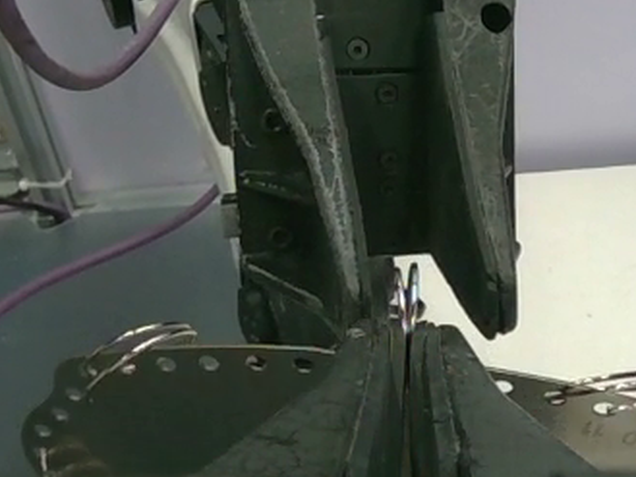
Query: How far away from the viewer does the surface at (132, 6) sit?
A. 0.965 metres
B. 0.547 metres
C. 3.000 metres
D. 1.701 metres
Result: B. 0.547 metres
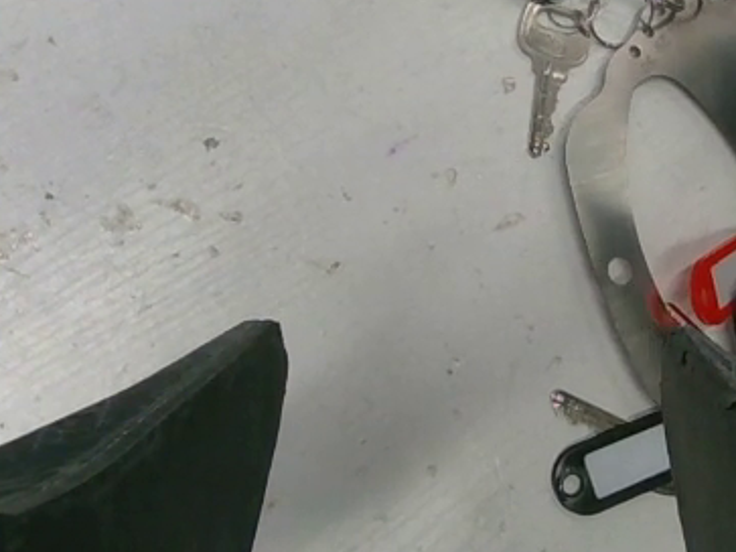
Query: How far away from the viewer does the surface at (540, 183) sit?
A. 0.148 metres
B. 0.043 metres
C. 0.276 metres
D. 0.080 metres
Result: C. 0.276 metres
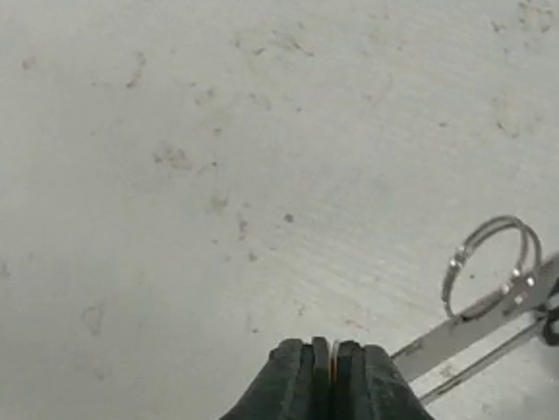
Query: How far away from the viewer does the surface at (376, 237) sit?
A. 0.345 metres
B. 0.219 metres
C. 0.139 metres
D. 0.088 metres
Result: A. 0.345 metres
